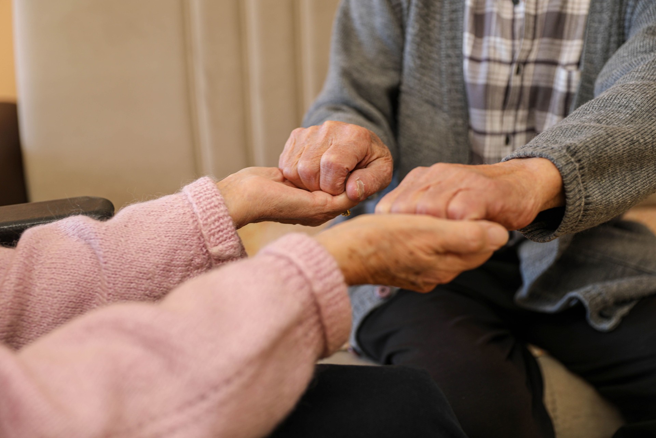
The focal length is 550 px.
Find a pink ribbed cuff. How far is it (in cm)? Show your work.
Location: (319, 285)
Edges: (293, 234), (345, 340)
Apparent size = √((345 - 293)² + (340 - 234)²) = 118 px
True size ≈ 9.5 cm
Depth = focal length · true size / apparent size = 550 · 9.5 / 118 = 44.3 cm
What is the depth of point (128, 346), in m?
0.392
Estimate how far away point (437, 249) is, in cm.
48.4
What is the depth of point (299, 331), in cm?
43.0
